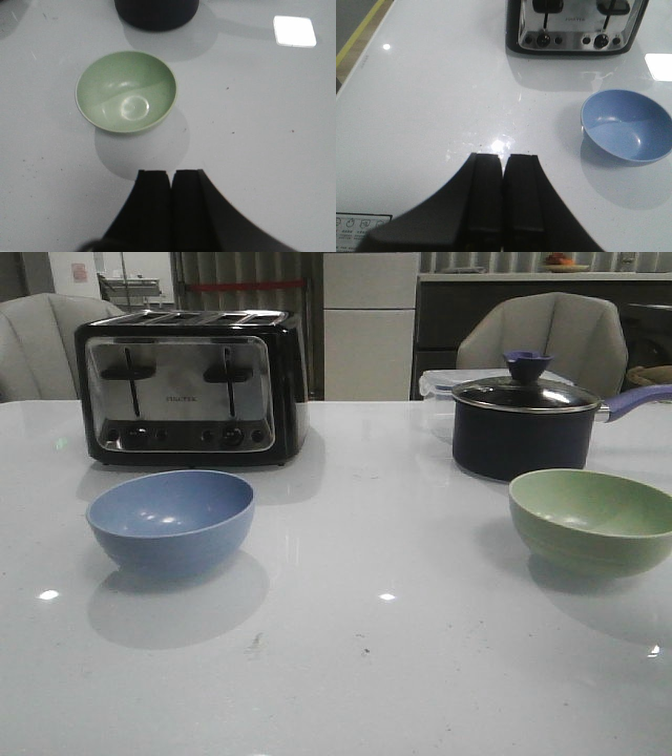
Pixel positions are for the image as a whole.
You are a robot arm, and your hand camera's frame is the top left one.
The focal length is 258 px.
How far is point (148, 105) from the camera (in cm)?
40.2
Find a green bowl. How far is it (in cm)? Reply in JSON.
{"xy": [126, 92], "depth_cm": 41.3}
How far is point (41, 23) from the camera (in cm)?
47.4
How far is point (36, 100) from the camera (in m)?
0.396
